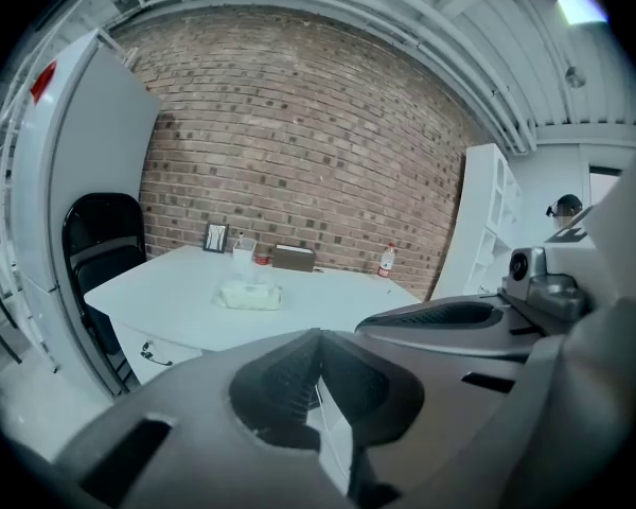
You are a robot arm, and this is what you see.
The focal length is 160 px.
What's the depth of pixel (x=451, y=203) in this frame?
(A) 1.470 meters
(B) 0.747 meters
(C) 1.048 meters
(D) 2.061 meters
C
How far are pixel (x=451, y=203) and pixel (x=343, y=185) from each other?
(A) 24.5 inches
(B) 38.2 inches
B
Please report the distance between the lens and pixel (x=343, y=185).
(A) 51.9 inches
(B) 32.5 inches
B
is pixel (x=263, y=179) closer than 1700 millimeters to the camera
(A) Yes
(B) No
A
